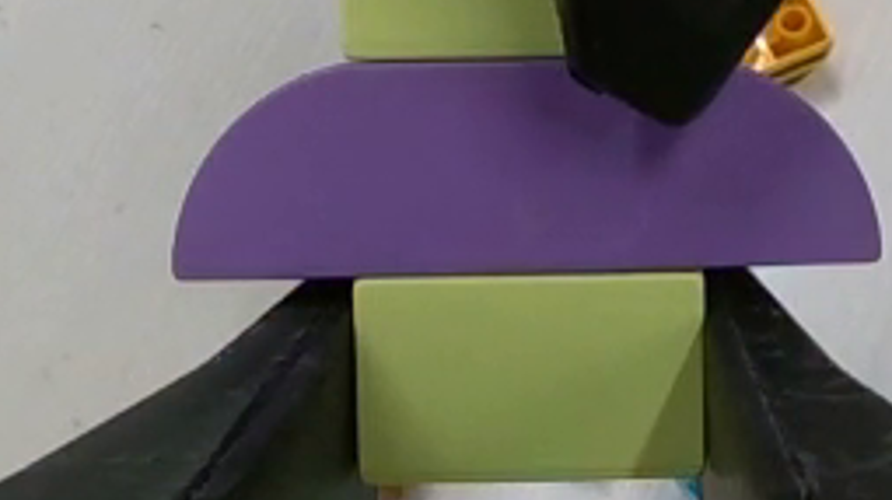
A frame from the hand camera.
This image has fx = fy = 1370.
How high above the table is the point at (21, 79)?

0.000 metres

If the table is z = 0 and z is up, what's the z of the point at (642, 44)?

0.252 metres

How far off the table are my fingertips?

0.205 metres

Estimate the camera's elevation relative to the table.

0.345 metres

